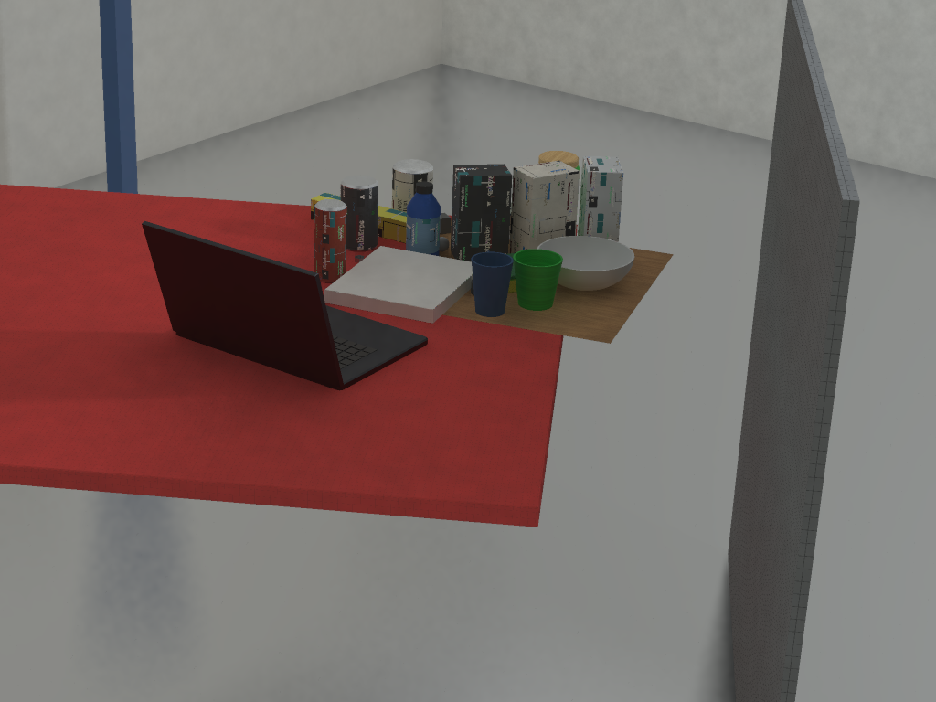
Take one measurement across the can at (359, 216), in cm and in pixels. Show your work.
Real span ≈ 13.2 cm
Edge pixels: (359, 175), (359, 251)
Span in pixels = 251 - 175 = 76 px
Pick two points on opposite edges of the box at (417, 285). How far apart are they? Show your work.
Real span ≈ 20.2 cm
Edge pixels: (345, 273), (463, 294)
Span in pixels = √((463 - 345)² + (294 - 273)²) = 120 px
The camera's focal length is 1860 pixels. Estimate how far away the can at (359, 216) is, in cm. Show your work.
Depth = focal length · real span / span in pixels = 1860 · 13.2 / 76 = 323.1 cm
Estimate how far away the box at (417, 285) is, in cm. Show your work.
Depth = focal length · real span / span in pixels = 1860 · 20.2 / 120 = 313.1 cm
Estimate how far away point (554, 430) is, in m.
4.17
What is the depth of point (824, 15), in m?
5.98
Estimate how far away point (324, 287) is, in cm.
310.7
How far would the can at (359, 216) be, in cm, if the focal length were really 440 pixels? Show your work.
Depth = focal length · real span / span in pixels = 440 · 13.2 / 76 = 76.4 cm
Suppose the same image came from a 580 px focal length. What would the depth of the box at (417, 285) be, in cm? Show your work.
Depth = focal length · real span / span in pixels = 580 · 20.2 / 120 = 97.6 cm
